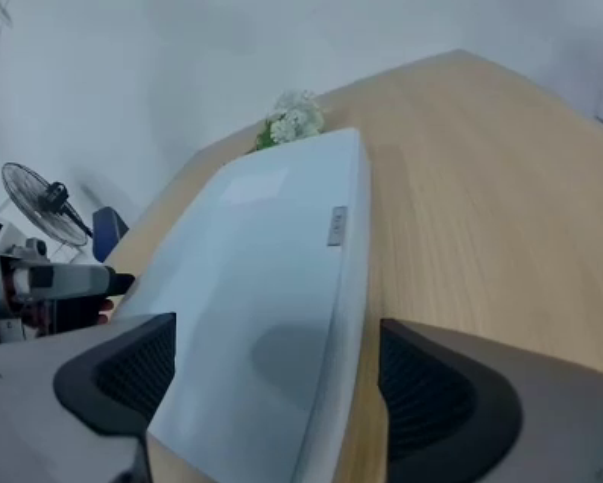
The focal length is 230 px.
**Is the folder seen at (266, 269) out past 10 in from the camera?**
Nope

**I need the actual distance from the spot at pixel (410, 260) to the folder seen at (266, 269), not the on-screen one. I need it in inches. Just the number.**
4.5

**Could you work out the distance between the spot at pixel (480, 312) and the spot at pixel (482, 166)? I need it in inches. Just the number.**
6.1

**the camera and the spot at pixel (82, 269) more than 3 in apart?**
Yep

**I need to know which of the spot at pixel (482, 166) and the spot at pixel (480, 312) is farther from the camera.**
spot at pixel (482, 166)

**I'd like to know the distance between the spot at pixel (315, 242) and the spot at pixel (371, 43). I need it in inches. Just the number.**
25.8

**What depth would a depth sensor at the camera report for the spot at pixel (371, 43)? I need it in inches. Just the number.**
19.1

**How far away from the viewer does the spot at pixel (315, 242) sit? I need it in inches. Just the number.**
6.2

